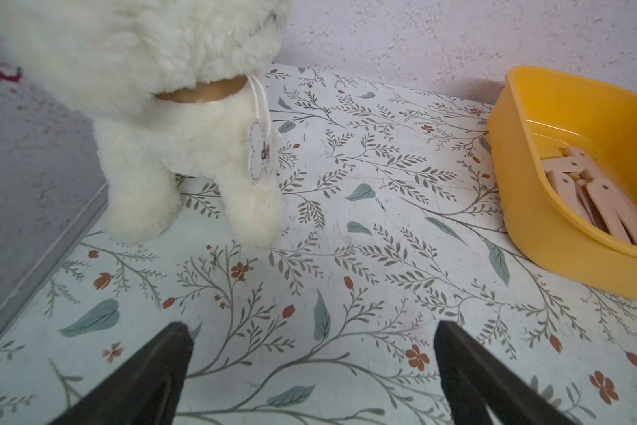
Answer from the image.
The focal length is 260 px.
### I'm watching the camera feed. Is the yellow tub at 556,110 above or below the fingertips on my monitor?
above

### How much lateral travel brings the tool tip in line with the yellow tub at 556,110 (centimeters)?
30.1 cm right

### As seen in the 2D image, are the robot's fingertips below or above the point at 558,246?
below

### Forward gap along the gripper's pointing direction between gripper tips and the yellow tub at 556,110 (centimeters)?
27.6 cm

